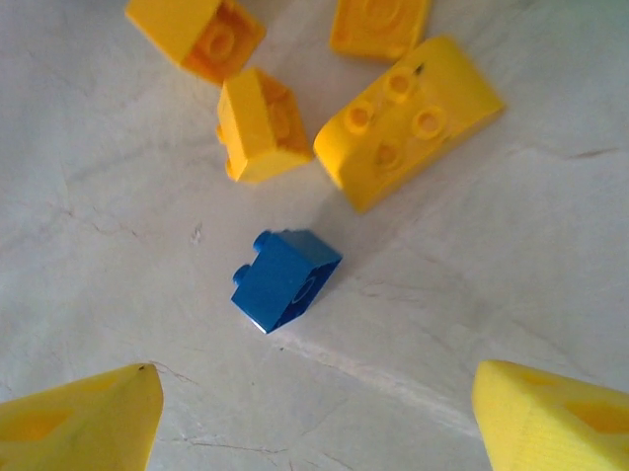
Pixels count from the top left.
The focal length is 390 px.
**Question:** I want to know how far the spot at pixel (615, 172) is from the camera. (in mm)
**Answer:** Depth: 122 mm.

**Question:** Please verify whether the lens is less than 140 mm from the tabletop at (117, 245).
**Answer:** No

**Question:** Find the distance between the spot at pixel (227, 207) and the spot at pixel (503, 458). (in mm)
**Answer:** Straight line: 138 mm.

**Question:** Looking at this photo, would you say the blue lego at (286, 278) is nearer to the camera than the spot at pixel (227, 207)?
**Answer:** Yes

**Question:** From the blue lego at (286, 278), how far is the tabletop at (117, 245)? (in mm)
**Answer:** ~121 mm

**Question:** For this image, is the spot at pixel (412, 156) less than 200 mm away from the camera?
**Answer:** Yes

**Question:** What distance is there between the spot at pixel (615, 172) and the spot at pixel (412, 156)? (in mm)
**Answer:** 63 mm or so.

